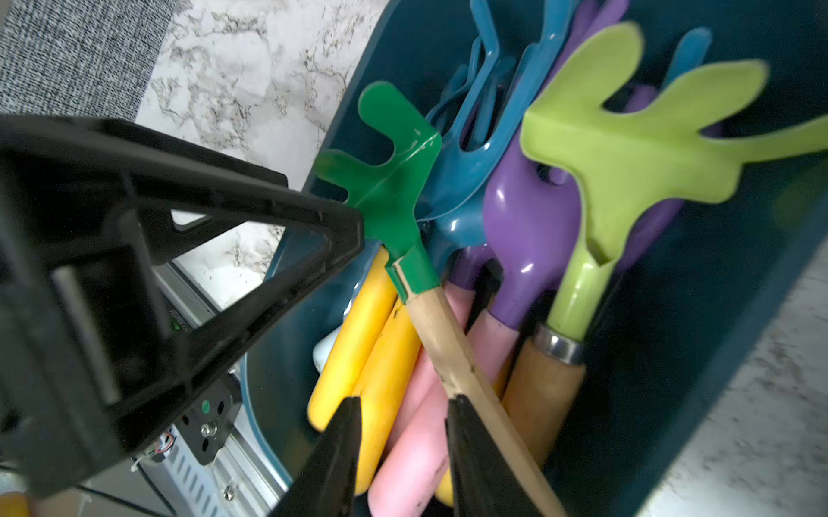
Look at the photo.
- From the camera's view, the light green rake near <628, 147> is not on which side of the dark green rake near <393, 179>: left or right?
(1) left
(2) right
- (1)
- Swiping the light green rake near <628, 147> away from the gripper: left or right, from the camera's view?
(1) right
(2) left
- (1)
